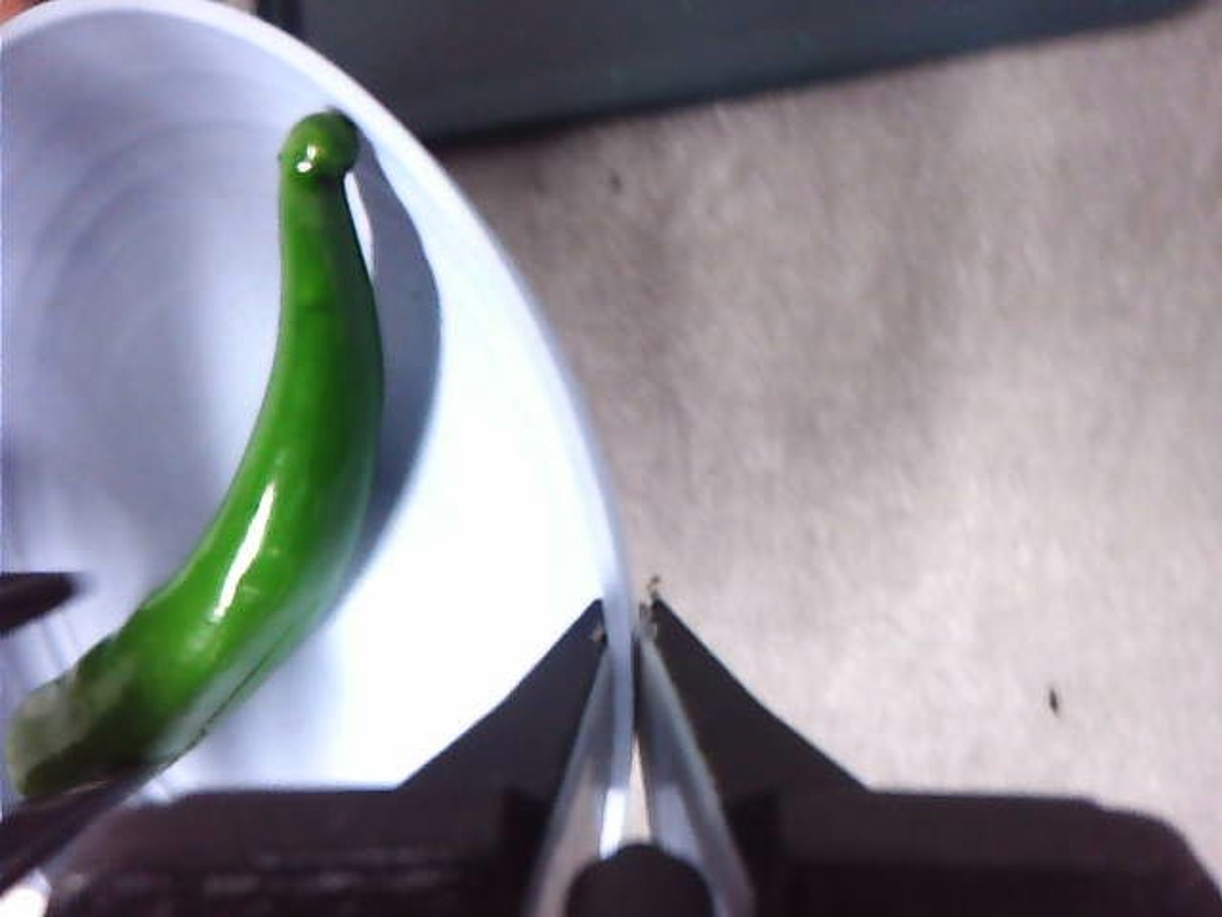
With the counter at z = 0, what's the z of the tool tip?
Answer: 9.4 cm
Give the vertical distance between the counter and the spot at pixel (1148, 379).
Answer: 0.0 cm
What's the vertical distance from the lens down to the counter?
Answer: 20.9 cm
